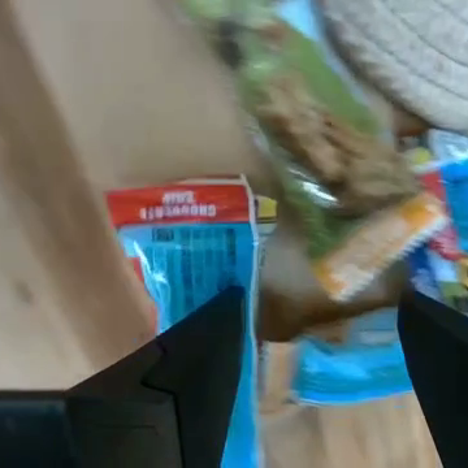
Query: What advance is still needed to bring the fingertips level with the green-brown bar at pixel <321, 130>, in centimeters?
Result: 0.6
Query: What's the gripper-frame vertical offset between the gripper's line and the green-brown bar at pixel <321, 130>, in centimeters? Count down as positive.
Result: -4.5
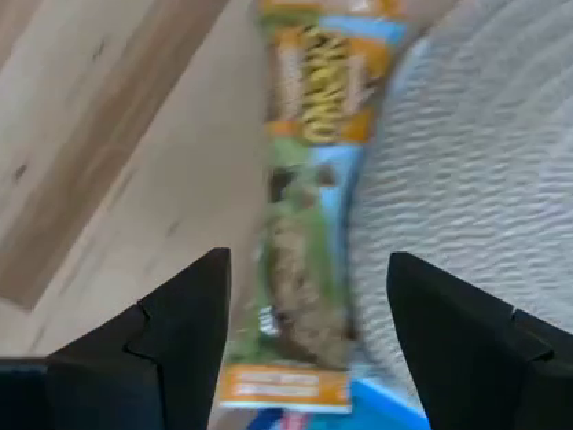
Query: What advance is still needed to bring the fingertips level with the green-brown bar at pixel <308, 193>, in centimeters?
Result: 3.0
Query: What's the gripper-frame vertical offset between the gripper's line and the green-brown bar at pixel <308, 193>, in centimeters? Positive means down.
Result: -1.0
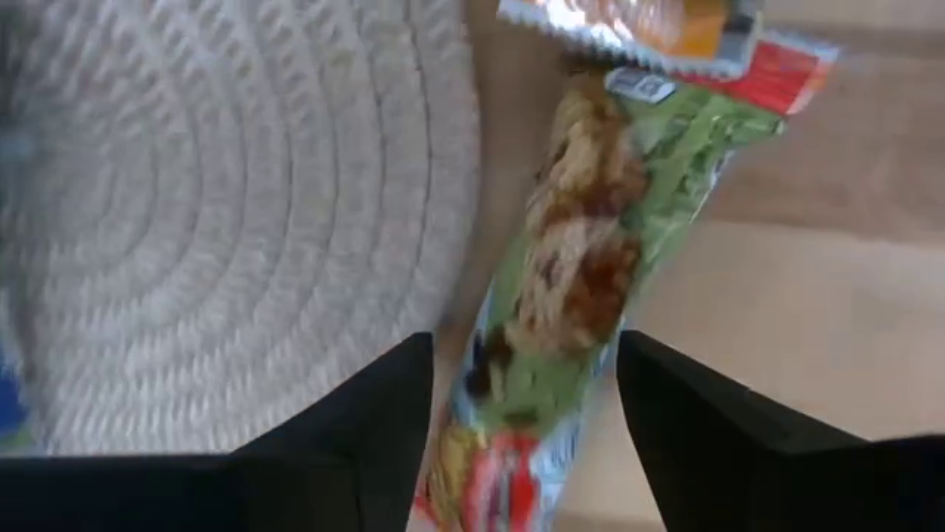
Query: What's the gripper-frame vertical offset between the gripper's line and the orange-wrapped bar at pixel <648, 27>, in centimeters? Positive means down.
Result: -6.6
